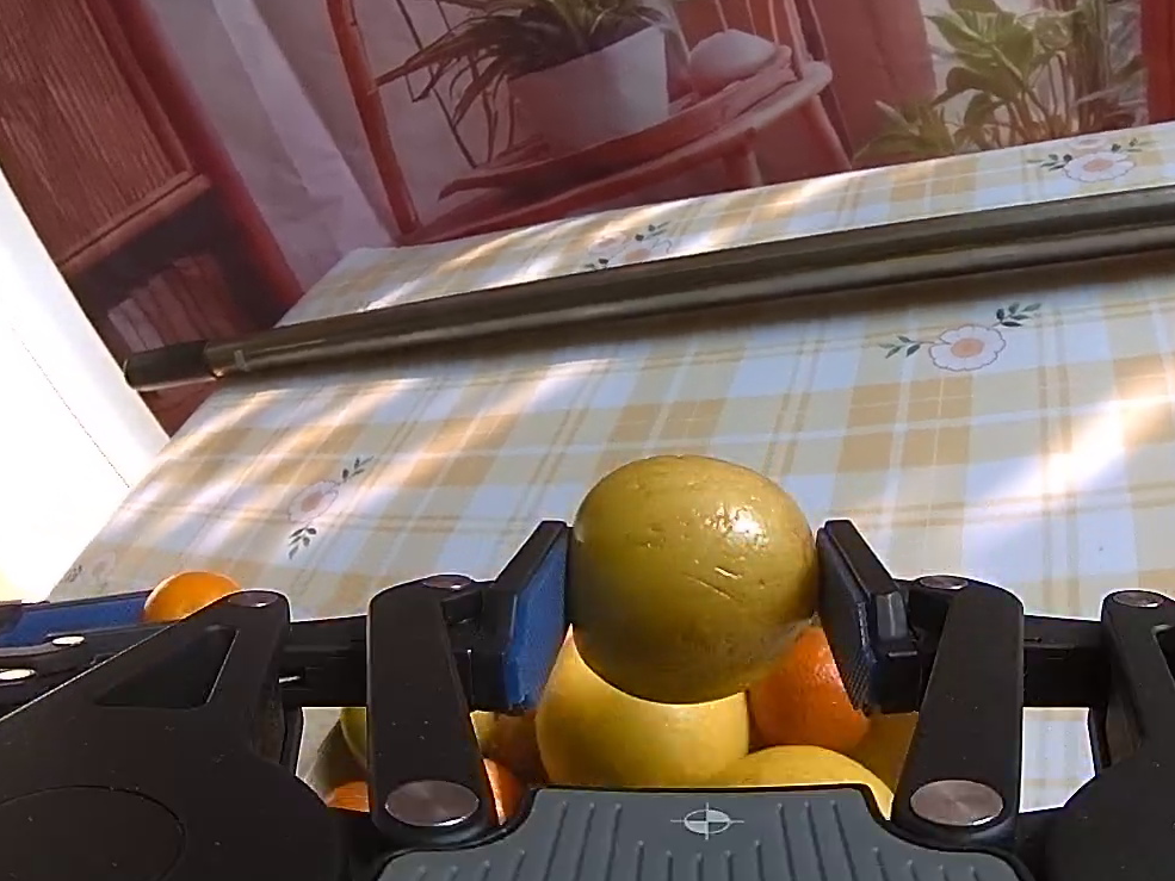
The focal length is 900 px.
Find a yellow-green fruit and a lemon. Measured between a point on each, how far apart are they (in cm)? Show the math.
Yellow-green fruit: pixel (693, 557), depth ≈ 12.8 cm
Lemon: pixel (601, 734), depth ≈ 19.9 cm
Gap in the image plane ≈ 6.8 cm
Depth gap = 19.9 - 12.8 = 7.1 cm
Total distance = sqrt(gap in the image plane^2 + depth gap^2) = sqrt(6.8^2 + 7.1^2) = 9.8 cm
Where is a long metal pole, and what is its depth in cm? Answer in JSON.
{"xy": [1045, 235], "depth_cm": 37.0}
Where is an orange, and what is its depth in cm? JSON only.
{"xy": [799, 702], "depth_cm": 20.8}
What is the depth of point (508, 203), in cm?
79.4
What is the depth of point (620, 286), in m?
0.453
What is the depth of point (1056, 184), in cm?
44.6
